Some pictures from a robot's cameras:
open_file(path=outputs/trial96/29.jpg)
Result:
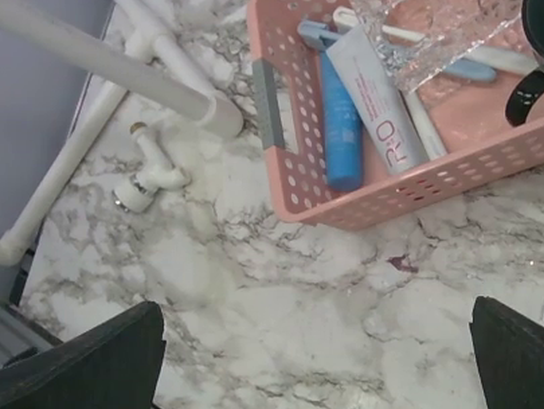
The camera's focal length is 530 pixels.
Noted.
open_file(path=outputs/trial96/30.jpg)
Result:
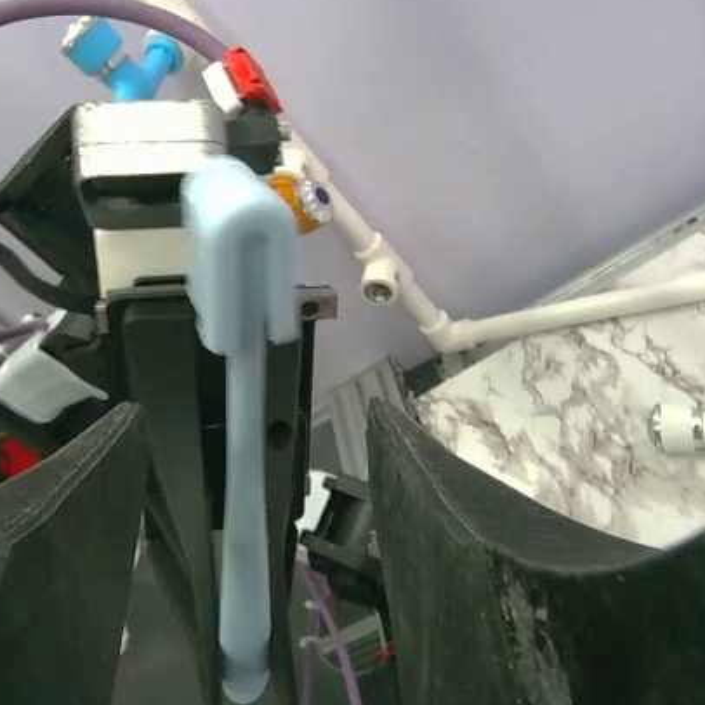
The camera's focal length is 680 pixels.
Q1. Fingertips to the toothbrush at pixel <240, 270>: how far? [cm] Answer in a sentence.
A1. The distance separating the toothbrush at pixel <240, 270> from the fingertips is 5.2 centimetres.

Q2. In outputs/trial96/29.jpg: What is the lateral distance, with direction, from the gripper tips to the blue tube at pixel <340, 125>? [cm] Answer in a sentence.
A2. The left/right displacement of the blue tube at pixel <340, 125> relative to the tool tip is 1.0 centimetres right.

